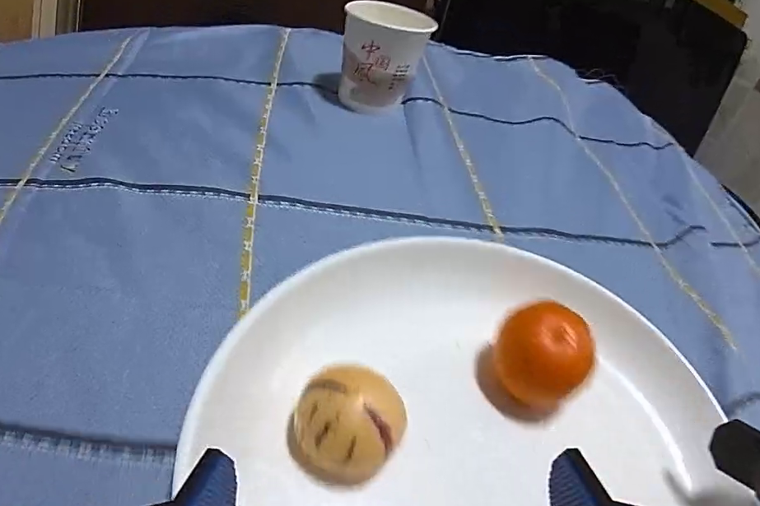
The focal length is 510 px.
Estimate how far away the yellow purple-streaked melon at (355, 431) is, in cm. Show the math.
Physical size ~ 3.8 cm
Opposite edges: (300, 394), (390, 454)
Size in the image = sqrt((390 - 300)**2 + (454 - 394)**2) = 108 px
Distance = focal length * physical size / size in the image = 510 * 3.8 / 108 = 17.9 cm
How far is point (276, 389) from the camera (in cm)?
19.1
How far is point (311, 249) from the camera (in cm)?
27.5
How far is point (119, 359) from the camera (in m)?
0.20
